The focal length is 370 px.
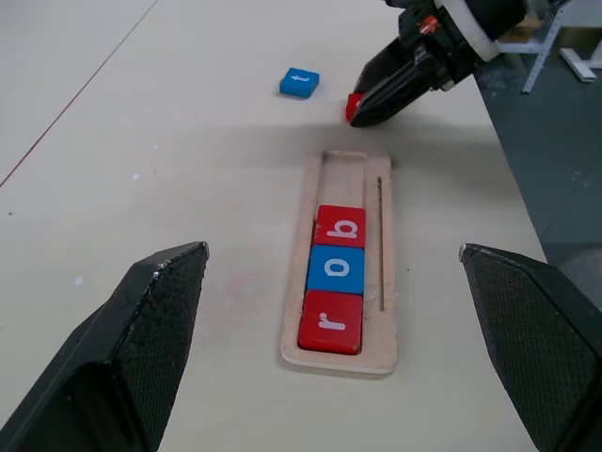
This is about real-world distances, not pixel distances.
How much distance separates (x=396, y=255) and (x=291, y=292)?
0.069 m

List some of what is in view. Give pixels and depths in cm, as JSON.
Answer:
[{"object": "wooden tray", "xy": [340, 310], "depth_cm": 19.4}]

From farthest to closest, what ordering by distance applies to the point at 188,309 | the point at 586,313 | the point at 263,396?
the point at 263,396 > the point at 188,309 > the point at 586,313

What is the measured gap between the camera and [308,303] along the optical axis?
196mm

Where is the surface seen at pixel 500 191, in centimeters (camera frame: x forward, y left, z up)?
(26.0, -14.3, 2.5)

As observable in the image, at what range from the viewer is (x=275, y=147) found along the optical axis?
0.288 metres

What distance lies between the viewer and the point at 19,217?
0.792ft

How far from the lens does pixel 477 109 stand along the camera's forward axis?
326 millimetres

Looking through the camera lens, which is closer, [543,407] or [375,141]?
[543,407]

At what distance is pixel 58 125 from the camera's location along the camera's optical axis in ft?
1.000

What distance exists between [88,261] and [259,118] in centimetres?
17.3

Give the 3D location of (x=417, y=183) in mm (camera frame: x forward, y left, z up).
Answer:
(265, -84, 32)

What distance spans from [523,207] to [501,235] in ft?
0.115

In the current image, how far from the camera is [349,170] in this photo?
10.58 inches

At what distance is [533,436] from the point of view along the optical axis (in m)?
0.071

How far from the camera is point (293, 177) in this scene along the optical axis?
0.874ft

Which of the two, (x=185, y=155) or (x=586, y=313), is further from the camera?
(x=185, y=155)

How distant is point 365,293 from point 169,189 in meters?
0.150
